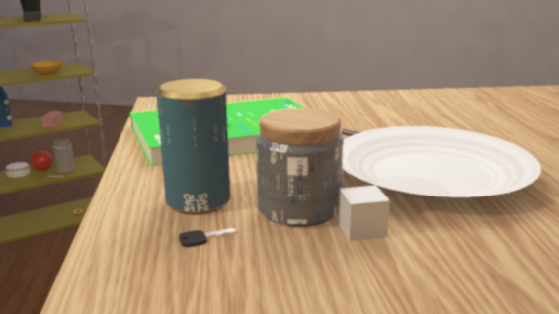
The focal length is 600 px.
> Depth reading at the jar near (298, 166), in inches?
Approximately 21.0 inches.
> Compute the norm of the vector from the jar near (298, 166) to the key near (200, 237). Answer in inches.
I get 4.3 inches.
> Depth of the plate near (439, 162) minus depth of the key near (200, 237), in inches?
By about 6.8 inches.
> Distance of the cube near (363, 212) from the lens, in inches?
Depth: 20.7 inches.
